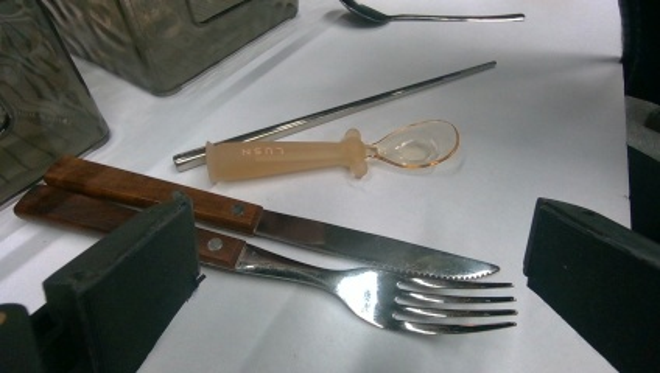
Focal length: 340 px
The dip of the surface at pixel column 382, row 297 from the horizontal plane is 3 degrees.
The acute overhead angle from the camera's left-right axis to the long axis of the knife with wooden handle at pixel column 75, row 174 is 12 degrees.
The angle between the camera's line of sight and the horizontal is 51 degrees.
